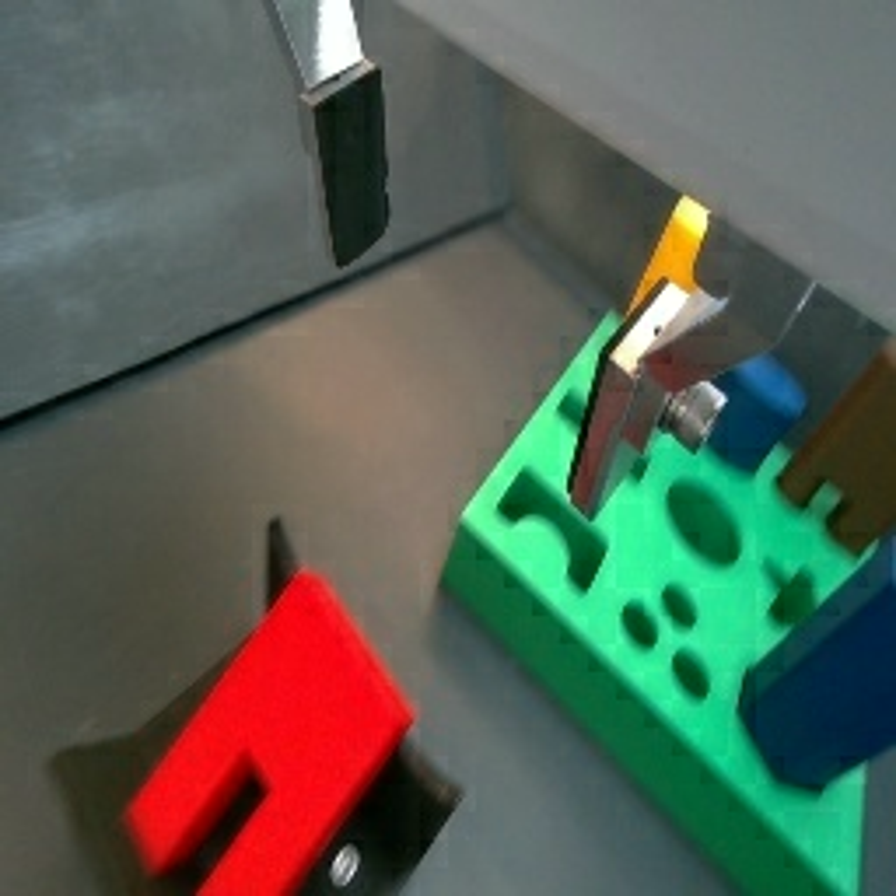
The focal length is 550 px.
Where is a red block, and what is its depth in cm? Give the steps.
Pixel: (306, 712)
Edges: (206, 704), (351, 808)
Apparent size = sqrt((351 - 206)**2 + (808 - 704)**2) = 178 px
Real size ~ 6.7 cm
Distance from the camera = focal length * real size / apparent size = 550 * 6.7 / 178 = 20.7 cm
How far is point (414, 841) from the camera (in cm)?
24.0
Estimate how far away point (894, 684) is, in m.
0.22
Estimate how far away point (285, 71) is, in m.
0.43
